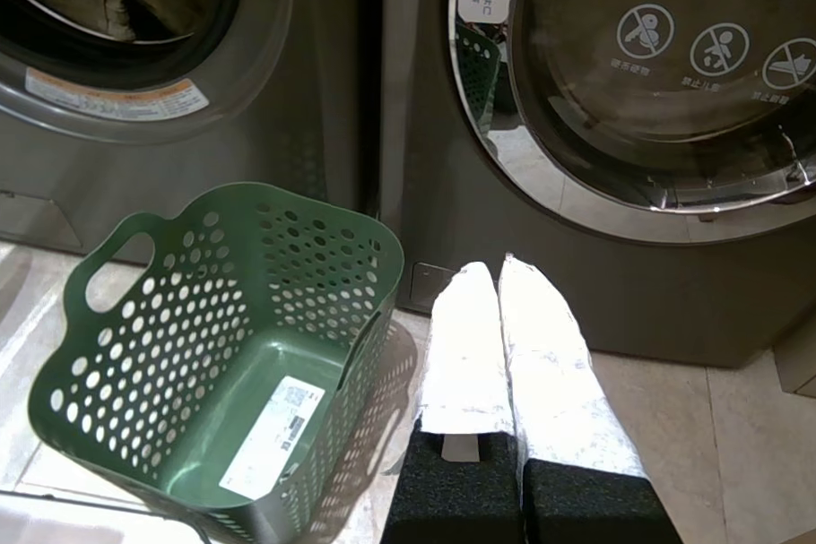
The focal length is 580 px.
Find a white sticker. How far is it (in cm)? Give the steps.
Pixel: (252, 474)
Endpoints: (240, 494), (307, 383)
Apparent size = √((307 − 240)² + (494 − 383)²) = 130 px
Real size ≈ 16.4 cm
Depth = focal length × real size / apparent size = 580 × 16.4 / 130 = 73.2 cm
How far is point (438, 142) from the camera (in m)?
0.660
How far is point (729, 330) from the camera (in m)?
0.899
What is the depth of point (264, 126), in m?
0.723
